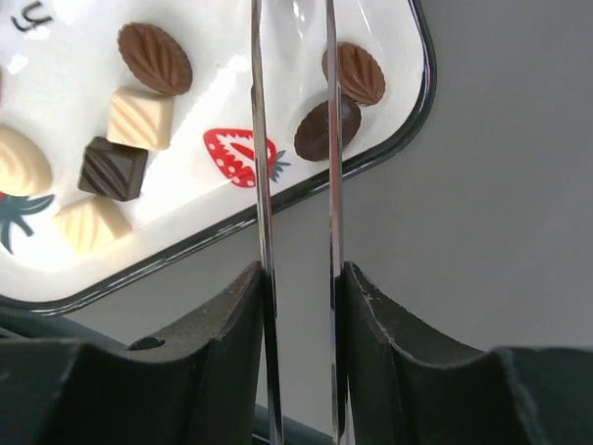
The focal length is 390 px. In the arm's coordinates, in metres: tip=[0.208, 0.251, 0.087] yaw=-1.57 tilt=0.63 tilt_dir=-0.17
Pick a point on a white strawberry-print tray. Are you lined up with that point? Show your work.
White strawberry-print tray: at (64, 67)
Going straight down, the gripper lands at: (290, 220)
Error right in the image ≈ -0.107 m
Error up in the image ≈ 0.079 m
Image right, in the arm's axes = (cos(yaw), sin(yaw)) = (cos(-1.57), sin(-1.57)) = (0.001, -1.000)
Image up, in the arm's axes = (-sin(yaw), cos(yaw)) = (1.000, 0.001)
Move = error right × image right + error up × image up = -0.107 × (0.001, -1.000) + 0.079 × (1.000, 0.001) = (0.079, 0.107) m
Target = tip + move = (0.208, 0.251) + (0.079, 0.107) = (0.287, 0.358) m
Length of the move = √(0.079² + 0.107²) = 0.133 m
Lined up (within 0.02 m)? 0.133 ≥ 0.02, so no
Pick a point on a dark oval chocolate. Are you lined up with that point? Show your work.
Dark oval chocolate: at (360, 75)
Going straight down, the gripper lands at: (290, 220)
Error right in the image ≈ 0.033 m
Error up in the image ≈ 0.076 m
Image right, in the arm's axes = (cos(yaw), sin(yaw)) = (cos(-1.57), sin(-1.57)) = (0.001, -1.000)
Image up, in the arm's axes = (-sin(yaw), cos(yaw)) = (1.000, 0.001)
Move = error right × image right + error up × image up = 0.033 × (0.001, -1.000) + 0.076 × (1.000, 0.001) = (0.076, -0.033) m
Target = tip + move = (0.208, 0.251) + (0.076, -0.033) = (0.284, 0.218) m
Length of the move = √(0.076² + (-0.033)²) = 0.083 m
Lined up (within 0.02 m)? 0.083 ≥ 0.02, so no
